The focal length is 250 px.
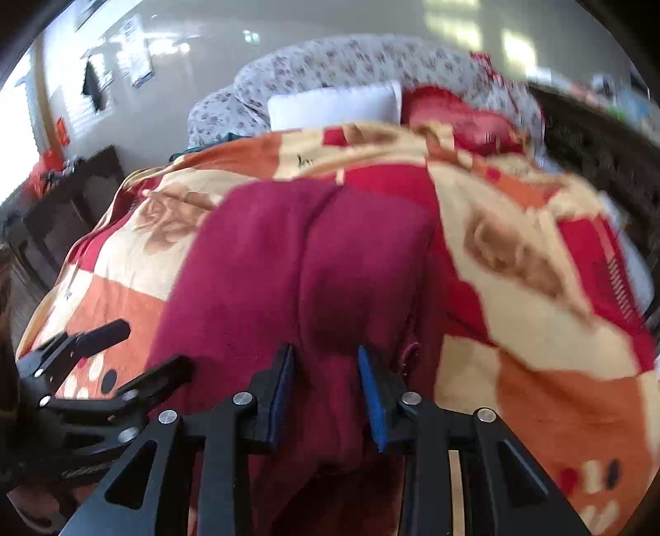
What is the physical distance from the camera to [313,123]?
0.59m

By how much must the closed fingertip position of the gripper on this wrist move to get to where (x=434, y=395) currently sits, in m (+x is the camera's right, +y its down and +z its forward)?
(0.064, 0.030, 0.002)

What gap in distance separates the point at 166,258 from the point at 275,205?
165 millimetres

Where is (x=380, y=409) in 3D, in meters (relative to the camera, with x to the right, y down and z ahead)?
(0.018, 0.040, 0.074)

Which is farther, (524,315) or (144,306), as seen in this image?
(144,306)

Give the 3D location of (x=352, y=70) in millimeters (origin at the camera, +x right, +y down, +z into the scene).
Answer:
(84, -653, 566)

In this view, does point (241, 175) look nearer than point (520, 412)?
No

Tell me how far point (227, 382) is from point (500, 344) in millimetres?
178

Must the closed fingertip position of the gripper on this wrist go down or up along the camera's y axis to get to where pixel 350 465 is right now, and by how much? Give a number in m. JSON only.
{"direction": "down", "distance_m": 0.040}

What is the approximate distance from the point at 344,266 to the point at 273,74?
33.59 inches

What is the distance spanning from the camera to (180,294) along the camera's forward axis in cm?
15.9

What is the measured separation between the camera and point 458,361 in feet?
0.46

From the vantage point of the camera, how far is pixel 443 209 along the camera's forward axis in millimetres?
264

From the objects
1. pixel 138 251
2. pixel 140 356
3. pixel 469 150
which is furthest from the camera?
pixel 469 150

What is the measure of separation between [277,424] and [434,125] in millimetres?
736

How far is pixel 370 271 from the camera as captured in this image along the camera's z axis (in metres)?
0.13

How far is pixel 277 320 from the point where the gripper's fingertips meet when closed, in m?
0.03

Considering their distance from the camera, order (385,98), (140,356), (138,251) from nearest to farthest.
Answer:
(140,356), (138,251), (385,98)

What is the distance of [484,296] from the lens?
0.17 metres

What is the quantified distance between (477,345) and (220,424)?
0.513ft

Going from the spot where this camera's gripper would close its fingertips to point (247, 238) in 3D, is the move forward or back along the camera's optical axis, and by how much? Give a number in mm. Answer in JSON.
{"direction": "forward", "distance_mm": 34}

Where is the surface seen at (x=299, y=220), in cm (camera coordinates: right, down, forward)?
(-1.6, -4.0, 15.4)

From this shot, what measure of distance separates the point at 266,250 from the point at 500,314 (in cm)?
17.2

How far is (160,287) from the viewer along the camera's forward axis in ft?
0.76

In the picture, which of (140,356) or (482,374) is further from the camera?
(140,356)

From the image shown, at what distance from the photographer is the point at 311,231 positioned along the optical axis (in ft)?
0.49

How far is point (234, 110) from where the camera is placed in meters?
0.69
